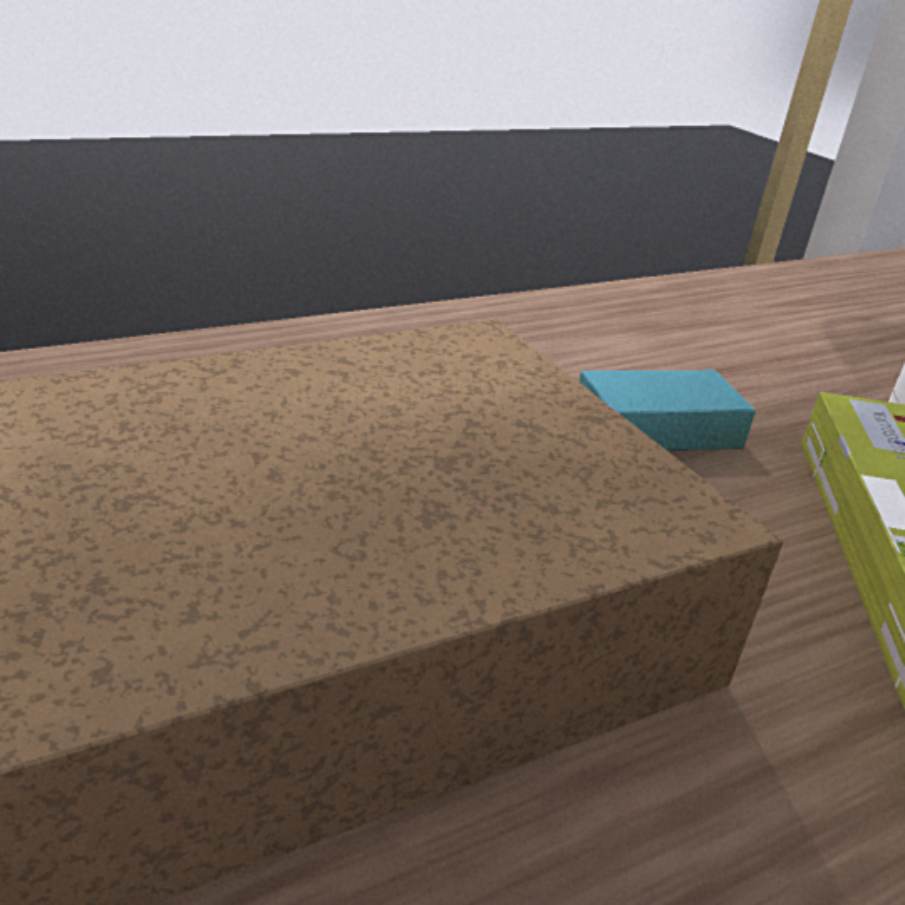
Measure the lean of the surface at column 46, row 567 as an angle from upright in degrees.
90 degrees

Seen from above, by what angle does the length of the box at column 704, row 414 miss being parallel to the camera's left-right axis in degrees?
13 degrees

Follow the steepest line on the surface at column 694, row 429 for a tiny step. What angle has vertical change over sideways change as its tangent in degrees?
90 degrees

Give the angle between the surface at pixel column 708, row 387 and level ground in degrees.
0 degrees

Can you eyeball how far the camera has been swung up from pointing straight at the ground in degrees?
59 degrees

